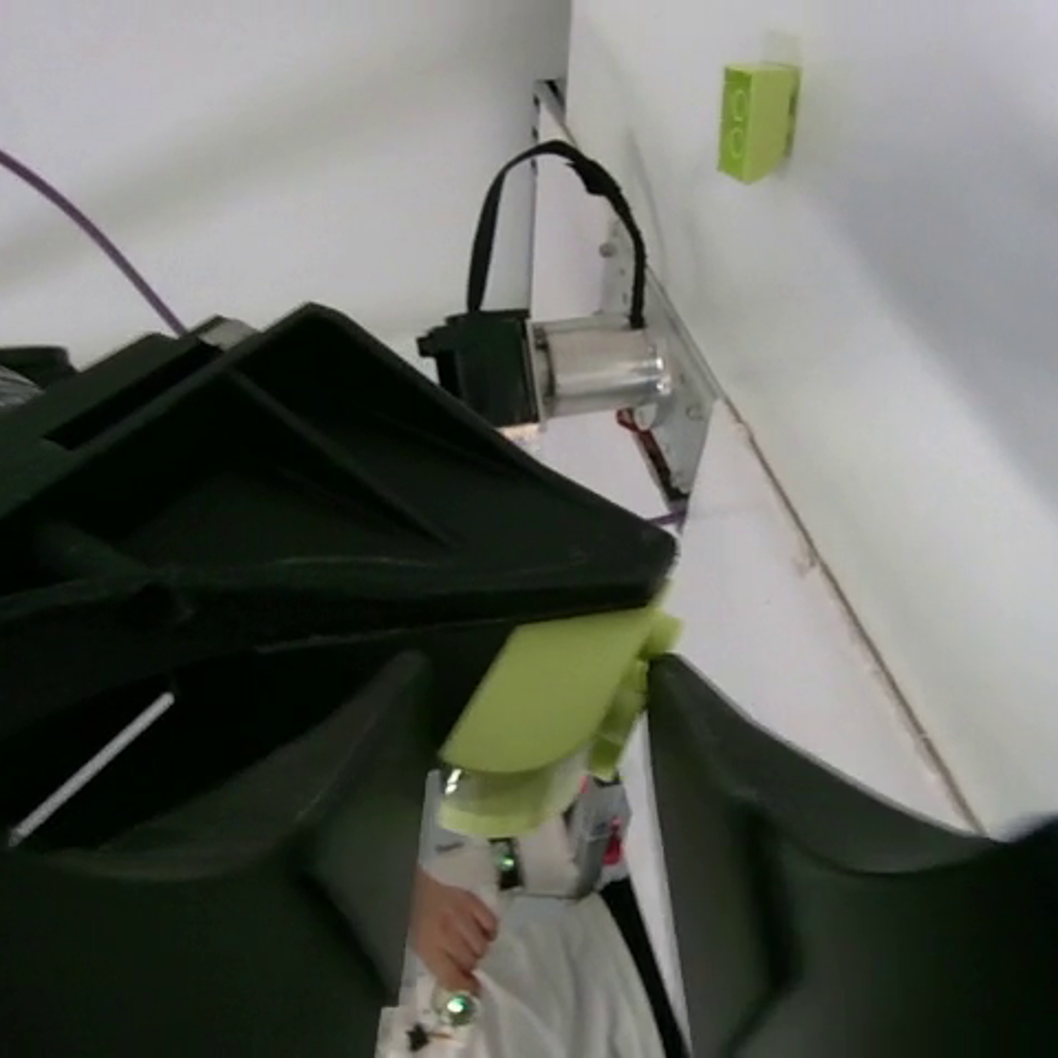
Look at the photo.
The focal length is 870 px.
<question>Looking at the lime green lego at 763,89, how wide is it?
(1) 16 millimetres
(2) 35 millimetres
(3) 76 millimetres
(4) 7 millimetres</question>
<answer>2</answer>
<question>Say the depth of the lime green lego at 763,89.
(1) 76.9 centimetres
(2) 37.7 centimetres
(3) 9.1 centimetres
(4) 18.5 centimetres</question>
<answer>2</answer>
